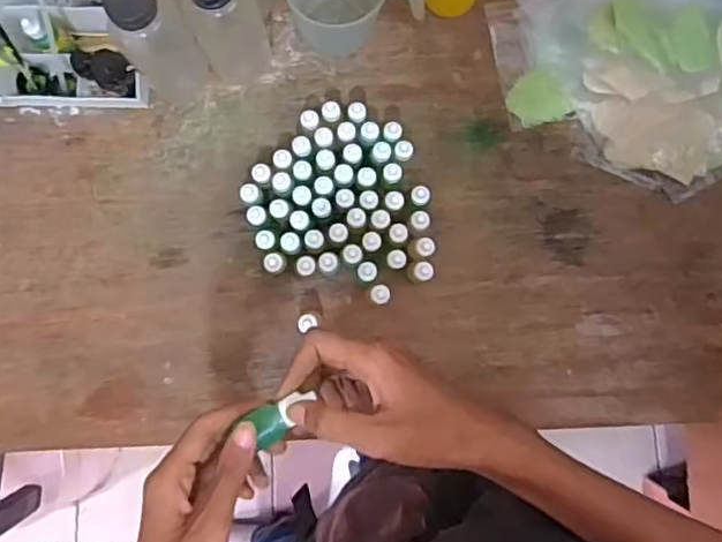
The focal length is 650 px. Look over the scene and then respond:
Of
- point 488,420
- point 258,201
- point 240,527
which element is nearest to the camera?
point 488,420

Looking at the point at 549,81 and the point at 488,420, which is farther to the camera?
the point at 549,81

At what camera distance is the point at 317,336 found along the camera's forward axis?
42.8 centimetres

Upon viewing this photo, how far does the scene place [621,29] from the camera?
634mm

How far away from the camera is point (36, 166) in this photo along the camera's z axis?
663 mm

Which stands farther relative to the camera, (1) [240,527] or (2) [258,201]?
(1) [240,527]

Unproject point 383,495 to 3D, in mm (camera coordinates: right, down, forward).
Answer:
(17, 174, 547)

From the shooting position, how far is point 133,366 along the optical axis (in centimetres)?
66.1

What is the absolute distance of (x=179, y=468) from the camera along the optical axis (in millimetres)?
416

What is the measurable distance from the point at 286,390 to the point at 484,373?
288 millimetres

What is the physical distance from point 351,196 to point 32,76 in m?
0.362

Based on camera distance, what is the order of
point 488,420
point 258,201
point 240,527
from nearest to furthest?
point 488,420, point 258,201, point 240,527

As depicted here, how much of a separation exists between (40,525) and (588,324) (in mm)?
917

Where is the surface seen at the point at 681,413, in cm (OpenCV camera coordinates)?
(31.4, 13.4, 67.4)

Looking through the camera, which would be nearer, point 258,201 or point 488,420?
point 488,420

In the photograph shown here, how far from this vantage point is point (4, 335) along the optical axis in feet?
2.138

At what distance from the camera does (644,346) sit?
685 millimetres

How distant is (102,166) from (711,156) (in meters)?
0.640

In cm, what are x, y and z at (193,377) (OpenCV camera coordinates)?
(-17.0, 10.3, 66.9)

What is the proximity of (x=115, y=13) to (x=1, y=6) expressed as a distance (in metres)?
0.214

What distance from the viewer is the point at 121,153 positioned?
2.196 ft

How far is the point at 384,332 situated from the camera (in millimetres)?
673

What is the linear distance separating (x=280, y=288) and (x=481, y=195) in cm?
23.1
